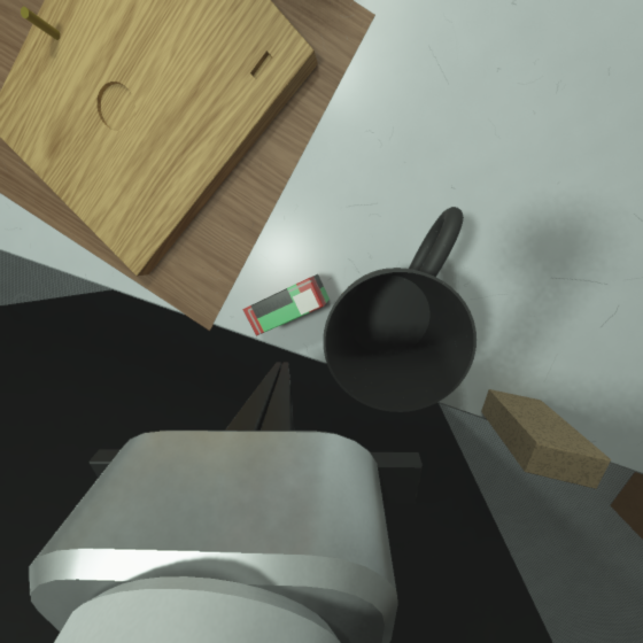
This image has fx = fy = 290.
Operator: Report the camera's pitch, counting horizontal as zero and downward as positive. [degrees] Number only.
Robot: 74
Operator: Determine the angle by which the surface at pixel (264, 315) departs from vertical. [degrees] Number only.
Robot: 90
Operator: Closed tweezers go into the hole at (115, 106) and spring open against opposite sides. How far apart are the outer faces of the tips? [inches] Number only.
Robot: 1.3
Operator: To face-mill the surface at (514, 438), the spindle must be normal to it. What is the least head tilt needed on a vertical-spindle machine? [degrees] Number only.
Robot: 90
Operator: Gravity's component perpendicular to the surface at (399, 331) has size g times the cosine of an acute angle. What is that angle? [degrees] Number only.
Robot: 0
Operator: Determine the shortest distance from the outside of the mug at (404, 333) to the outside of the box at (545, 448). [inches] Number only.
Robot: 2.4
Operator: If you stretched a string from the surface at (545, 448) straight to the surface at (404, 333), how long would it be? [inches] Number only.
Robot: 4.5
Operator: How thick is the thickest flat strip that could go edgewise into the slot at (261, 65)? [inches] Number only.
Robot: 0.2
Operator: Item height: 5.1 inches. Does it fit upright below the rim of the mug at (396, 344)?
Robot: No
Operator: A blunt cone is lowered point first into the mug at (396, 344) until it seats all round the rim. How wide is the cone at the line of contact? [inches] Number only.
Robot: 3.2
